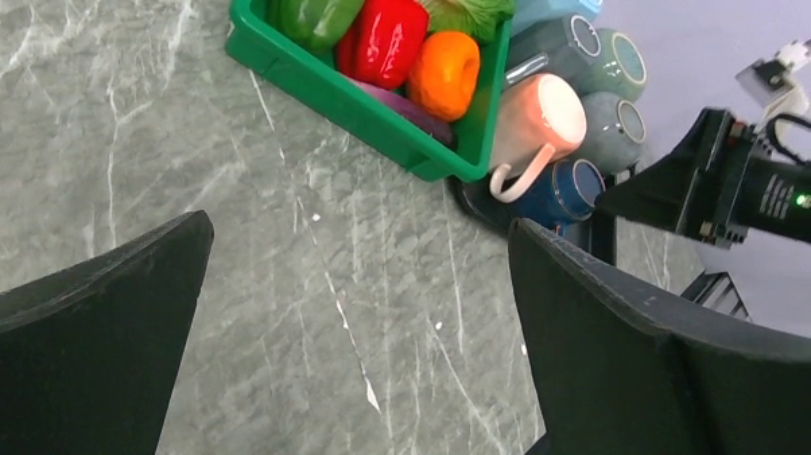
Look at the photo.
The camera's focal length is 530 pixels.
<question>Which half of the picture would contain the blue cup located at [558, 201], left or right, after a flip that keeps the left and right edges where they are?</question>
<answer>right</answer>
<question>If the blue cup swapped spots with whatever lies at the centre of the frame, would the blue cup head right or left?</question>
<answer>left</answer>
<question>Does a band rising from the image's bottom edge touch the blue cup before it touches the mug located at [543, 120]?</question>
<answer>yes</answer>
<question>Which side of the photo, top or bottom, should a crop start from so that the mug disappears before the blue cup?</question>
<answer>top</answer>
